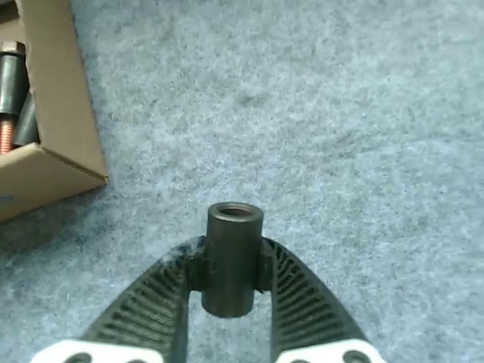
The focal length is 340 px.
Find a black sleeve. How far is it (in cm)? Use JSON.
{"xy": [234, 223], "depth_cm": 10.9}
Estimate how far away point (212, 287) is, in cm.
11.4
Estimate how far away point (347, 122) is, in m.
0.172
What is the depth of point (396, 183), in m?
0.162
